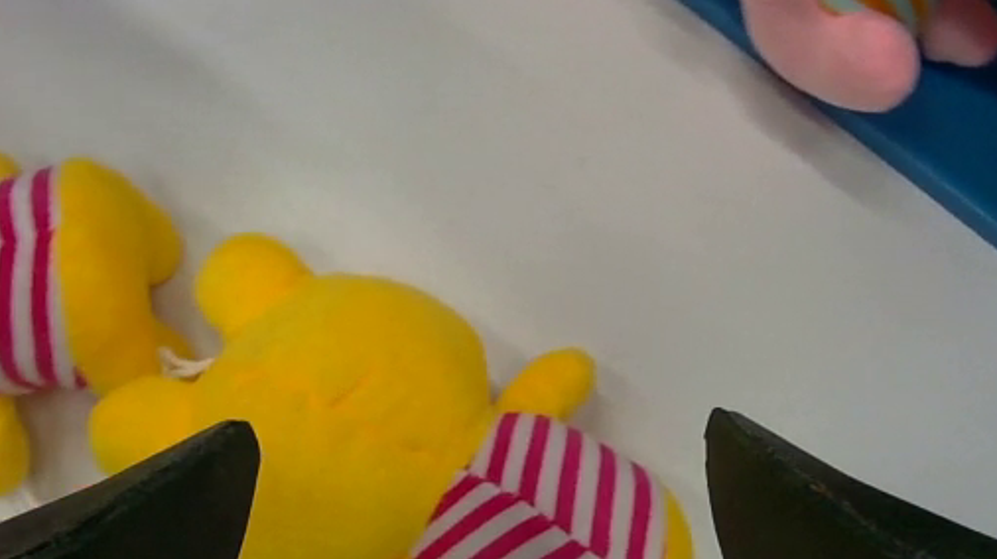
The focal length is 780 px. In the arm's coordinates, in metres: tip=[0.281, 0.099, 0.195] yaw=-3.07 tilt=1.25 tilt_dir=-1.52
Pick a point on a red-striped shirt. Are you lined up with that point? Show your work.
Red-striped shirt: pixel (534, 554)
Where the gripper would land if lowered straight down: (475, 511)
Gap right in the image ≈ 0.018 m
Gap up in the image ≈ -0.013 m
Image right, in the arm's axes = (cos(yaw), sin(yaw)) = (cos(-3.07), sin(-3.07)) = (-0.997, -0.072)
Image up, in the arm's axes = (-sin(yaw), cos(yaw)) = (0.072, -0.997)
Move = gap right × image right + gap up × image up = 0.018 × (-0.997, -0.072) + (-0.013) × (0.072, -0.997) = (-0.019, 0.012) m
New position = tip + move = (0.281, 0.099) + (-0.019, 0.012) = (0.262, 0.111) m
Length of the move = √((-0.019)² + 0.012²) = 0.022 m
Lined up (within 0.02 m)? 0.022 ≥ 0.02, so no
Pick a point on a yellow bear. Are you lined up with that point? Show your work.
Yellow bear: pixel (444, 502)
Where the gripper would land if lowered straight down: (475, 511)
Gap right in the image ≈ -0.010 m
Gap up in the image ≈ 0.003 m
Image right, in the arm's axes = (cos(yaw), sin(yaw)) = (cos(-3.07), sin(-3.07)) = (-0.997, -0.072)
Image up, in the arm's axes = (-sin(yaw), cos(yaw)) = (0.072, -0.997)
Move = gap right × image right + gap up × image up = -0.010 × (-0.997, -0.072) + 0.003 × (0.072, -0.997) = (0.010, -0.002) m
New position = tip + move = (0.281, 0.099) + (0.010, -0.002) = (0.291, 0.097) m
Length of the move = √(0.010² + (-0.002)²) = 0.010 m
Lined up (within 0.02 m)? 0.010 < 0.02, so yes
